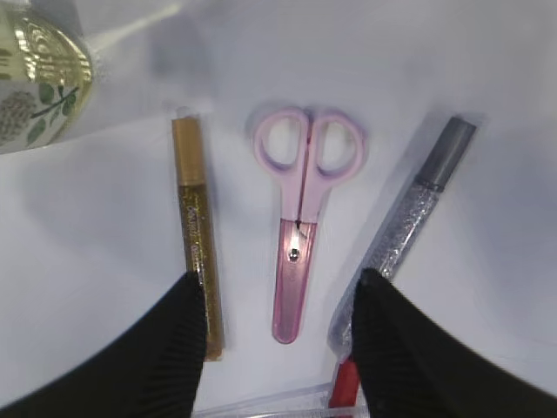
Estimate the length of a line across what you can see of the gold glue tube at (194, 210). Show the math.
Real size ≈ 12.8 cm
Endpoints: (184, 118), (211, 359)
Apparent size = sqrt((211 - 184)^2 + (359 - 118)^2) = 243 px
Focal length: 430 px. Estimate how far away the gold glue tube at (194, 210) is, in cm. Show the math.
Depth = focal length * real size / apparent size = 430 * 12.8 / 243 = 22.7 cm
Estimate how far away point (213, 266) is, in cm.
22.5
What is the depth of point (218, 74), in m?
0.209
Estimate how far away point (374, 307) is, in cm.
9.7
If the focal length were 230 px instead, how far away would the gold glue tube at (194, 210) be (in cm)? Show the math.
Depth = focal length * real size / apparent size = 230 * 12.8 / 243 = 12.1 cm
